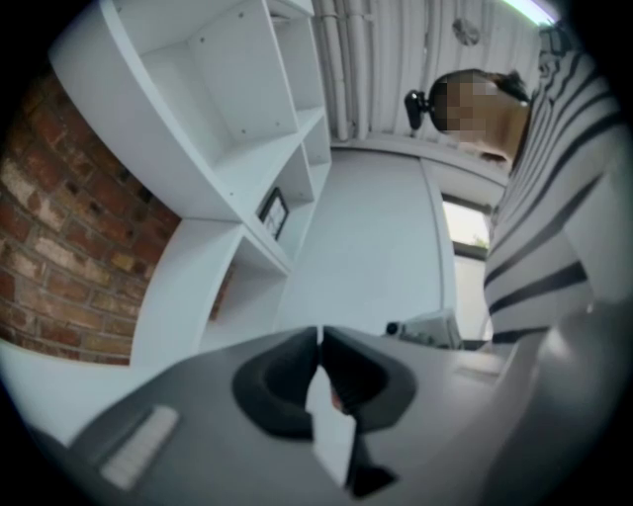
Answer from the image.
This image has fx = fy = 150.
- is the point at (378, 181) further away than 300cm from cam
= Nope
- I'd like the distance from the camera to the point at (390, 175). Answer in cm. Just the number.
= 118.2
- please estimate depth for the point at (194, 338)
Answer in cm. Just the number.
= 18.0
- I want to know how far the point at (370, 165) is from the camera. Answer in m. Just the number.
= 1.286
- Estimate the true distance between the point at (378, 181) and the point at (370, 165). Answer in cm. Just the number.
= 26.0
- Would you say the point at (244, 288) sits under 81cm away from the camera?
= Yep
